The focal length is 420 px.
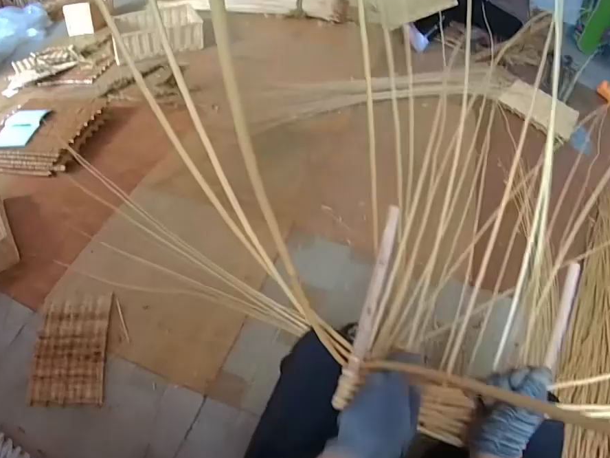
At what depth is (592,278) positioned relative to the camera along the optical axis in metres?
1.287

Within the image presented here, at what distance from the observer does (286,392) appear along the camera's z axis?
51.1cm

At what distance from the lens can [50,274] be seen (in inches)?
45.82

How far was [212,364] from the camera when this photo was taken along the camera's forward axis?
1.000 m

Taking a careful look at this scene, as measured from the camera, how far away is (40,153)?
148.5cm

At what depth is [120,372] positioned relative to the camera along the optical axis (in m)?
0.970

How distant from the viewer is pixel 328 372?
19.17 inches

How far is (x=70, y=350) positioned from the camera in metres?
0.984

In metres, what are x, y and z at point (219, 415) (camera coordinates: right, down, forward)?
(-0.197, 0.439, 0.911)

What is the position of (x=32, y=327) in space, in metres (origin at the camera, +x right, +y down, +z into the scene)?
(-0.790, 0.277, 1.014)

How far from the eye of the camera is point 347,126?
1.822 metres

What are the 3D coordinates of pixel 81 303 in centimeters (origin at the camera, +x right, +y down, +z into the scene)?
(-65.4, 21.2, 109.7)
